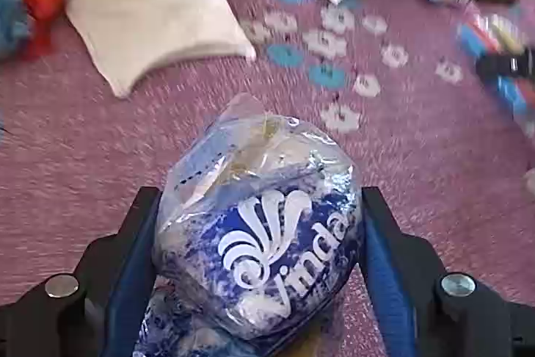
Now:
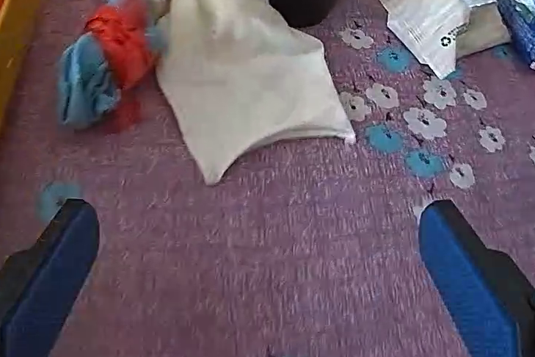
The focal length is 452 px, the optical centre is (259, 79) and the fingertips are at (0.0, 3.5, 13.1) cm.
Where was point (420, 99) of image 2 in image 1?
[318, 24]
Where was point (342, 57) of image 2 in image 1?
out of view
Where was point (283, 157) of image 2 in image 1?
[188, 73]
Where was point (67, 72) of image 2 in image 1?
out of view
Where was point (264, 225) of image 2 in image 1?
[173, 131]
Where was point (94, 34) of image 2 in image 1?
out of view
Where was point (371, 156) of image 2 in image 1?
[273, 70]
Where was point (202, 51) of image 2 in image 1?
out of view
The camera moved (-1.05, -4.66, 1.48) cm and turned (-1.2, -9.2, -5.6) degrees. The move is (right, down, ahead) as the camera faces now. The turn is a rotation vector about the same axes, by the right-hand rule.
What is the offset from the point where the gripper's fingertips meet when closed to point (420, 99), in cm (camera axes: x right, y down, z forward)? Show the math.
Match in image 1: (318, 24)
Lens distortion: small
Without the rotation = (318, 24) rotated by (1.2, 9.2, 5.6) degrees = (400, 22)
Shift in y = 22 - 99 = -77 px
Pixels from centre = 22 - 79 = -57 px
Depth = (focal length * move down - pixels from centre * move ahead) / shift = (452 * (-4.66) - (-57) * 1.48) / (-77) = (-2106.32 - (-84.36)) / (-77) = -2021.96 / (-77) = 26.3 cm
Right of the camera ~ 9.8 cm
Down from the camera ~ 1.2 cm
From the fingertips = (right, down, depth) - fingertips = (9.8, 1.2, 26.3) - (0.0, 3.5, 13.1) = (9.8, -2.3, 13.2) cm
Between the fingers? no
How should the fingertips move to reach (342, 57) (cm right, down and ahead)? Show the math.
Match in image 1: out of view, so can't triangulate
Estimated depth ~ 26.7 cm
Right of the camera = (x - centre x) * depth / focal length = (342 - 259) * 26.7 / 452 = 4.9 cm
Down from the camera = (y - centre y) * depth / focal length = (57 - 79) * 26.7 / 452 = -1.3 cm
From the fingertips = (right, down, depth) - fingertips = (4.9, -1.3, 26.7) - (0.0, 3.5, 13.1) = (4.9, -4.8, 13.6) cm
Between the fingers? no
